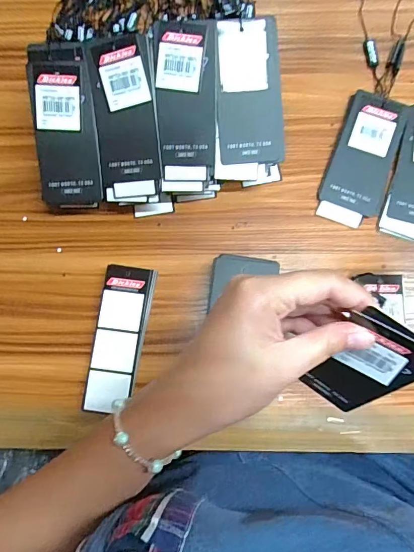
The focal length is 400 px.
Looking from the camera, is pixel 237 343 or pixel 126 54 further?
pixel 126 54

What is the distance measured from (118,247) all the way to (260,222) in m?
0.129

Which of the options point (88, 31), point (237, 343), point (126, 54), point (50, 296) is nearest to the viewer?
point (237, 343)

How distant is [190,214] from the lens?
36.3 centimetres

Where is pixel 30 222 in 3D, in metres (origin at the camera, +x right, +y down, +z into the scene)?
(-0.160, -0.049, 0.365)

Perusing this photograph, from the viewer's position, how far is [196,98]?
32.2 centimetres

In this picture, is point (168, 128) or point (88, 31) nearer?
point (168, 128)

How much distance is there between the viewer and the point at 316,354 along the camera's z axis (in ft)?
0.691

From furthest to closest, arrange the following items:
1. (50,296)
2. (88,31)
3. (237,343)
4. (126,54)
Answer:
(88,31) → (50,296) → (126,54) → (237,343)

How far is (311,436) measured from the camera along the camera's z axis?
322 millimetres

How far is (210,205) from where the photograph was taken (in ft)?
1.195

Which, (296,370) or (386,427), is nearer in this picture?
(296,370)

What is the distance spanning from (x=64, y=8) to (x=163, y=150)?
0.695 ft

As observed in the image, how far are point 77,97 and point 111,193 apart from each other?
7.8 cm

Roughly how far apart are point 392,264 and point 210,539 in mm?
260

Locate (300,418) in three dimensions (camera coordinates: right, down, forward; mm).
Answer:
(77, 116, 328)

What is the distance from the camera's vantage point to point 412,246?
350 millimetres

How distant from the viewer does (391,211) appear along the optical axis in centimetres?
35.4

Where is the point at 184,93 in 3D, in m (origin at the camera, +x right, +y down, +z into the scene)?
(-0.018, -0.145, 0.321)

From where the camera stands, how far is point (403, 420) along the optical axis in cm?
32.4

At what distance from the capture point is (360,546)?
0.665 feet

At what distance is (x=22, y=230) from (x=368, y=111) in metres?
0.329

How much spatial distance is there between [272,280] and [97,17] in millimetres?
357
